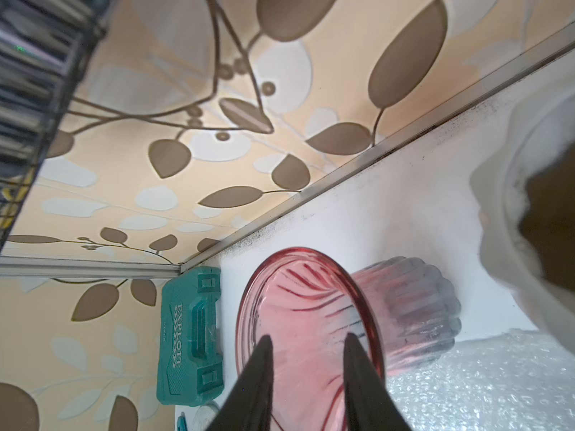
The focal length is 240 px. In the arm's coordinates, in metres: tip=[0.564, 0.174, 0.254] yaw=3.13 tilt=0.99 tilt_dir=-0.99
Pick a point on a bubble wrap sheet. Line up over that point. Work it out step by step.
Bubble wrap sheet: pixel (507, 382)
Spot straight below the gripper: (444, 314)
Offset right in the picture ≈ 0.045 m
Offset up in the picture ≈ -0.052 m
Picture right, in the arm's axes = (cos(yaw), sin(yaw)) = (cos(3.13), sin(3.13)) = (-1.000, 0.012)
Picture up, in the arm's axes = (-sin(yaw), cos(yaw)) = (-0.012, -1.000)
Move = offset right × picture right + offset up × picture up = 0.045 × (-1.000, 0.012) + (-0.052) × (-0.012, -1.000) = (-0.044, 0.053) m
Target = tip + move = (0.564, 0.174) + (-0.044, 0.053) = (0.520, 0.227) m
Length of the move = √((-0.044)² + 0.053²) = 0.069 m
Lined up to begin with (within 0.02 m)? 0.069 ≥ 0.02, so no
